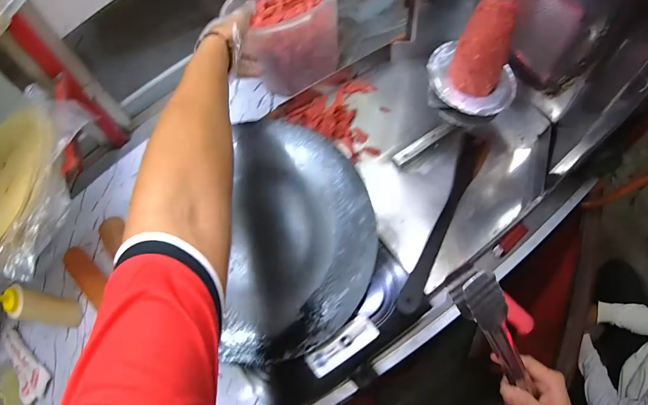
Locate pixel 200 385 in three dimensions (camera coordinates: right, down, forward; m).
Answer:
(-0.081, 0.117, 0.207)

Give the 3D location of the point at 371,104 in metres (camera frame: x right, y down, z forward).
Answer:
(0.113, -0.236, 0.860)

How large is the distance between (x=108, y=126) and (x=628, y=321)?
1617 mm

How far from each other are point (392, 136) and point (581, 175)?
460mm

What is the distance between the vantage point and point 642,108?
474 millimetres

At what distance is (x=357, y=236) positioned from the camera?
1.493ft

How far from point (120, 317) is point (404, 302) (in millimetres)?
358

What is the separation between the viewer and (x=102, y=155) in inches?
28.35

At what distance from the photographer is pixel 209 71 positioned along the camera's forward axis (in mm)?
384

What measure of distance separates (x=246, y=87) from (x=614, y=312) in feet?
4.296

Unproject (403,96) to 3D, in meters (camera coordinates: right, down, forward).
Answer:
(0.192, -0.260, 0.860)

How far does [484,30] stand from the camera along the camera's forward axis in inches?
14.95

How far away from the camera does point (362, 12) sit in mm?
821

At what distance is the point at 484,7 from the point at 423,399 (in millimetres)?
1589

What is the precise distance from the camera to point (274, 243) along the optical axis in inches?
21.19

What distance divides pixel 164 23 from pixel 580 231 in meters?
1.169

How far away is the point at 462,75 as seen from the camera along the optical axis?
1.500 feet

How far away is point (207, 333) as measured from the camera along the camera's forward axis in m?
0.229
